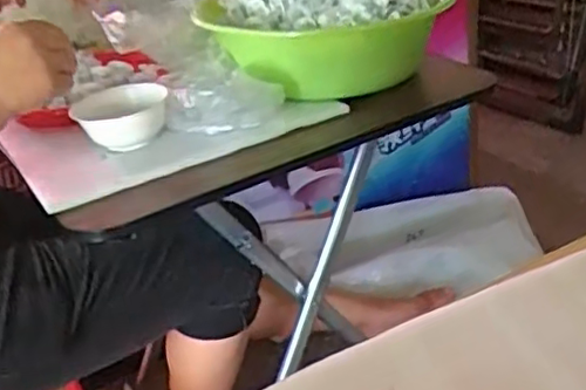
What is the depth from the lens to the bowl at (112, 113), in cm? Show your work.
Edge pixels: (69, 116), (168, 93)
True size parallel to the image plane ~ 11.9 cm
Apparent size = sqrt((168 - 69)**2 + (116 - 93)**2) = 102 px
Focal length ~ 720 px
Depth = focal length * true size / apparent size = 720 * 11.9 / 102 = 84.0 cm
